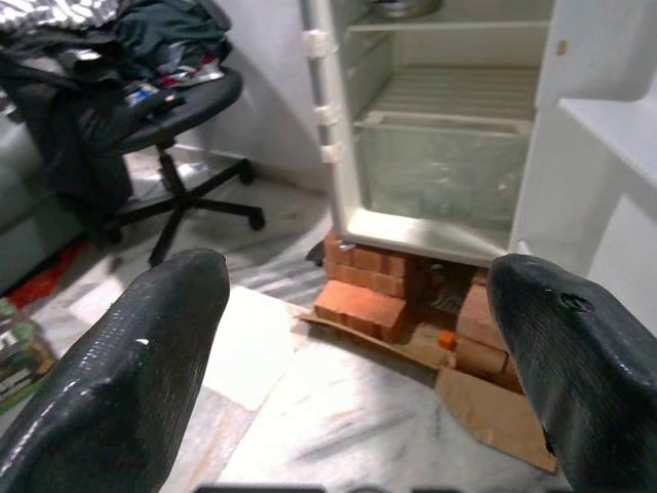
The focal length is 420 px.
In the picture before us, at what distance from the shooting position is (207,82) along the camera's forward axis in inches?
43.42

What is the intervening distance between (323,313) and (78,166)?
2.227ft

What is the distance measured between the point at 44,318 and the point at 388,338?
1.00 metres

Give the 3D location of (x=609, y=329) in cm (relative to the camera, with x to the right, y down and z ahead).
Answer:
(4.3, 1.2, 6.4)

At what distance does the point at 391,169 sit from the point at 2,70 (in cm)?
86.5

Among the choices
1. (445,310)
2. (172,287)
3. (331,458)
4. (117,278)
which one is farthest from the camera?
(117,278)

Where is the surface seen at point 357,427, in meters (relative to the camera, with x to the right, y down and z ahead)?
(0.057, 0.362, 0.846)

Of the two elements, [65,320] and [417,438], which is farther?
[65,320]

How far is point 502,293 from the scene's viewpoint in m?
0.09

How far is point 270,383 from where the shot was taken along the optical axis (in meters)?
0.95

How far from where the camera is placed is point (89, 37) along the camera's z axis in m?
0.98

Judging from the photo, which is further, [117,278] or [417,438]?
[117,278]

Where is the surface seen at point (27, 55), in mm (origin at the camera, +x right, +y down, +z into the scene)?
(-665, -428, 907)

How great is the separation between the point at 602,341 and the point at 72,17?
4.132 feet

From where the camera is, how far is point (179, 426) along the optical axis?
7.6cm

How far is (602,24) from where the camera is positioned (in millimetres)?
428

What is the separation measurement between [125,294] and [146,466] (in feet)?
0.09

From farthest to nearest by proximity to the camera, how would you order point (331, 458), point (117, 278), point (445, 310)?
1. point (117, 278)
2. point (445, 310)
3. point (331, 458)

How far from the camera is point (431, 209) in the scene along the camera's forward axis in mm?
899

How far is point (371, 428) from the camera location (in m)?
0.84

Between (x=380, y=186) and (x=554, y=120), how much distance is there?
449 millimetres

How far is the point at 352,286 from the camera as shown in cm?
104.2
